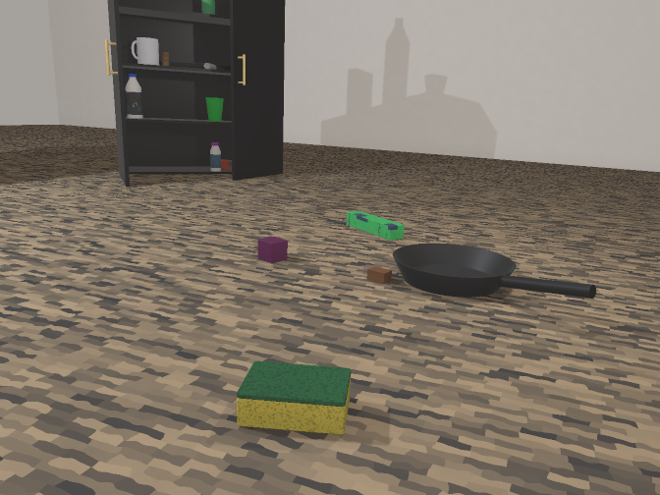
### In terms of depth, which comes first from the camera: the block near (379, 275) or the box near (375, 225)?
The block.

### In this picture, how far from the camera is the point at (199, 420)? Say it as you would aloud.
Five hundred fifty-five millimetres.

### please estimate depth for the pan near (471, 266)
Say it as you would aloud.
One thousand one hundred four millimetres.

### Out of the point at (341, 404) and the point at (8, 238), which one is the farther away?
The point at (8, 238).

